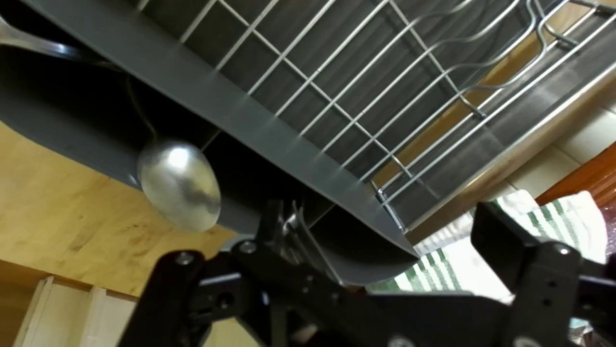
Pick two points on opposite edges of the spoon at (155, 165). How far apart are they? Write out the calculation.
Actual size ~ 2.9 cm
Endpoints: (139, 181), (182, 140)
Size in pixels = sqrt((182 - 139)**2 + (181 - 140)**2) = 59 px
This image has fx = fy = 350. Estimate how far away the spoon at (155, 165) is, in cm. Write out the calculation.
Depth = focal length * actual size / size in pixels = 350 * 2.9 / 59 = 17.2 cm
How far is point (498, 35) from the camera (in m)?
0.31
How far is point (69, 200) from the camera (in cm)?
34.9
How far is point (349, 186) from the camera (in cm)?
29.5
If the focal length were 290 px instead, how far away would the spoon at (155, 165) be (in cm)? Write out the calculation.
Depth = focal length * actual size / size in pixels = 290 * 2.9 / 59 = 14.3 cm
